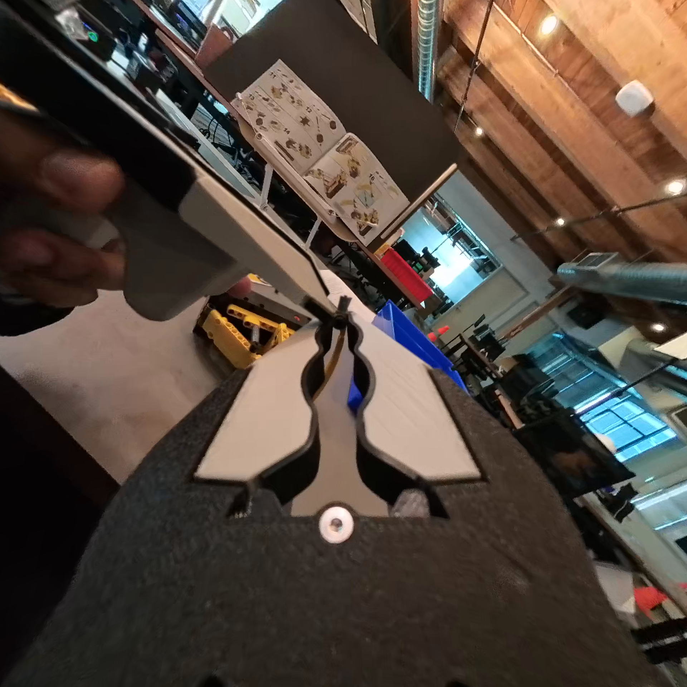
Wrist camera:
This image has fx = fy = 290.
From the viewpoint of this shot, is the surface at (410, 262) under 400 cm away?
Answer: Yes.
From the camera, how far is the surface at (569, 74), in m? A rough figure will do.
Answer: 3.25
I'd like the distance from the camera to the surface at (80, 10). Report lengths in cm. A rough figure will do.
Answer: 56
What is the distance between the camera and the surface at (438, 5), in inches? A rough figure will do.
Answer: 115
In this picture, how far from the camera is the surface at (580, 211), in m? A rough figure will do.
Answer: 4.63
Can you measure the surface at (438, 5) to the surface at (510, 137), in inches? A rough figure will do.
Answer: 93
